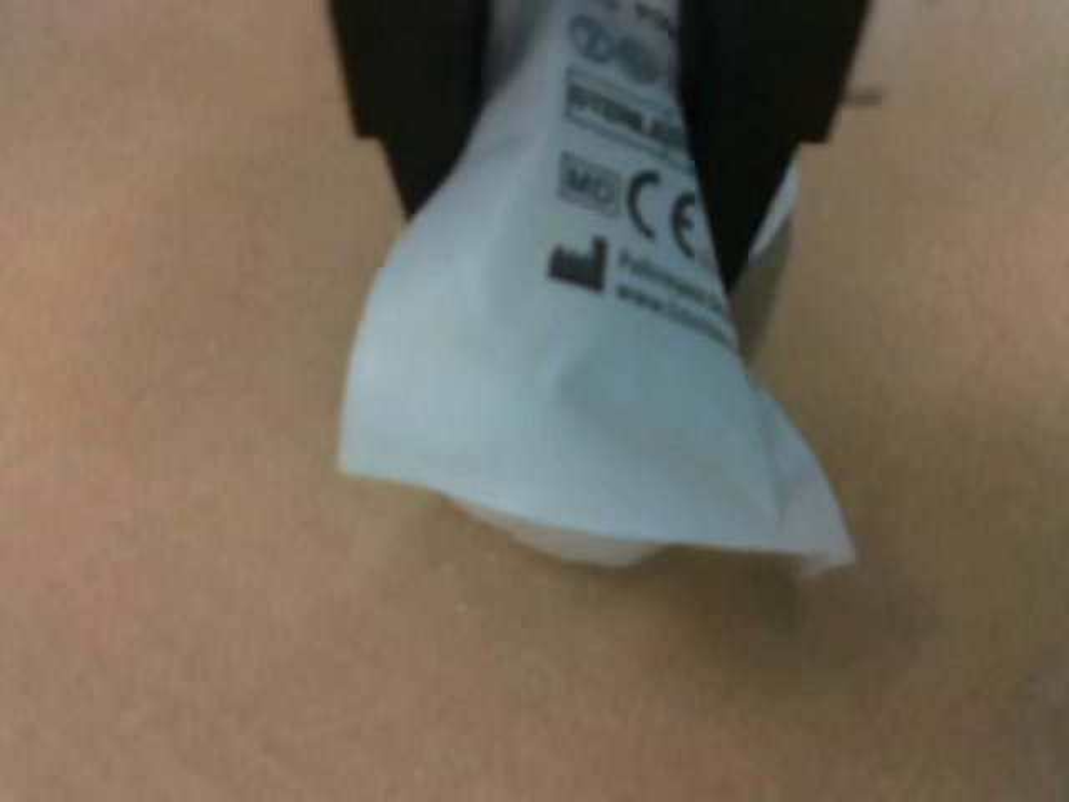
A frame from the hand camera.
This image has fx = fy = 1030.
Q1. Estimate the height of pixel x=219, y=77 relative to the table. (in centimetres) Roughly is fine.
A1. 0 cm

